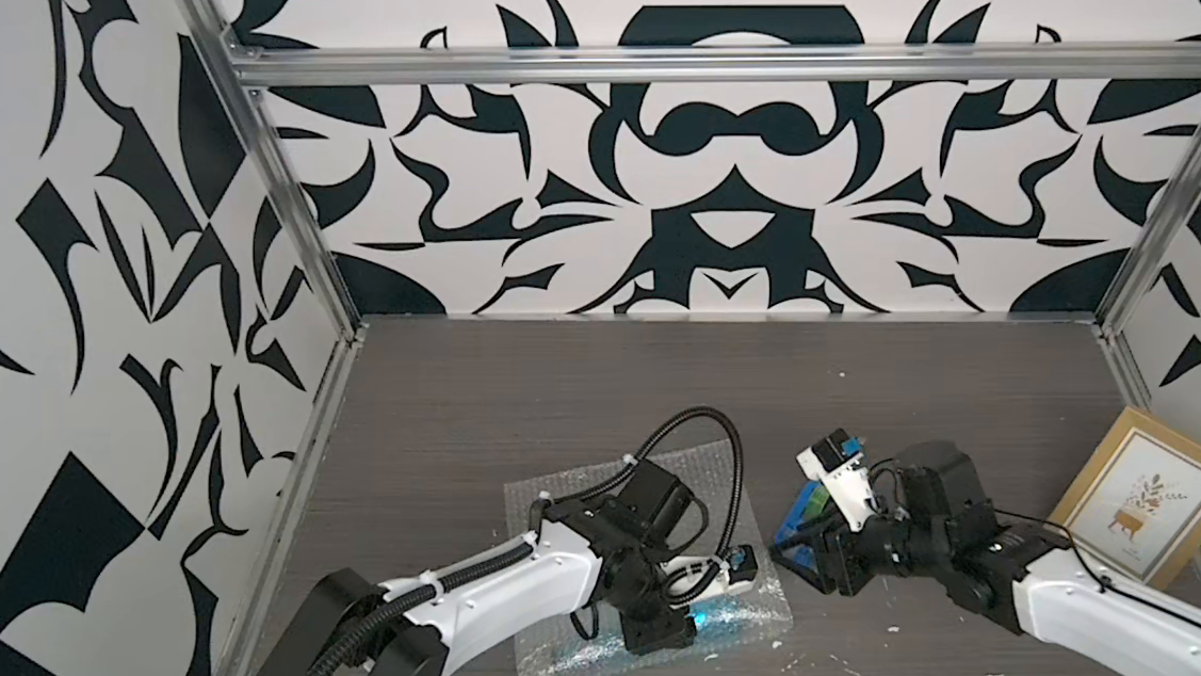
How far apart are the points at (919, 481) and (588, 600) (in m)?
0.29
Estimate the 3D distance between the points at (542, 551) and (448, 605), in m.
0.10
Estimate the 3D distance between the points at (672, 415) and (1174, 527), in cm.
59.3
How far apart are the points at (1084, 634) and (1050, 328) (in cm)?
78.0
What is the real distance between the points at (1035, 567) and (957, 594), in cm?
7.0
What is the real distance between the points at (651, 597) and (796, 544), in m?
0.15
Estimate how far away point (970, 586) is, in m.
0.64
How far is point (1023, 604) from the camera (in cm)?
60.3
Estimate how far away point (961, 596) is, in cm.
65.3
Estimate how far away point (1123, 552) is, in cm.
95.0
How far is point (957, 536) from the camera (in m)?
0.67
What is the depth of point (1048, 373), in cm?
119.7
